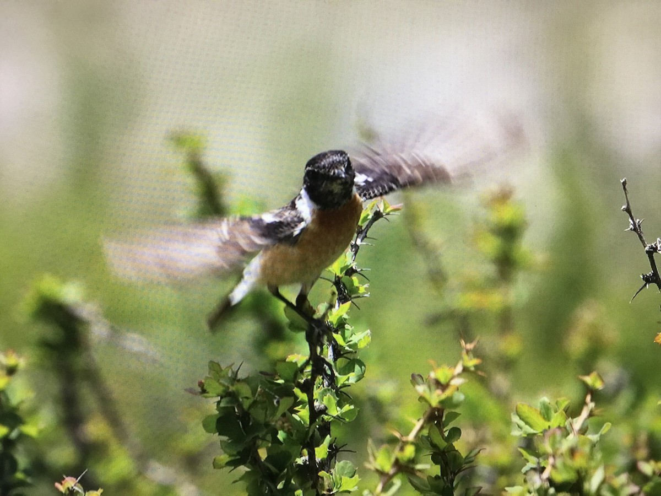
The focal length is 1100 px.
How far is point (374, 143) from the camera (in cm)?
55.9
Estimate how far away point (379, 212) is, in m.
0.433
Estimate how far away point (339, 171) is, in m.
0.482
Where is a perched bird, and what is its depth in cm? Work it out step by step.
Pixel: (310, 215)
Opposite edges: (122, 274), (518, 129)
Apparent size = sqrt((518 - 122)^2 + (274 - 129)^2) = 422 px
Physical size: about 18.5 cm
Distance = focal length * physical size / apparent size = 1100 * 18.5 / 422 = 48.2 cm
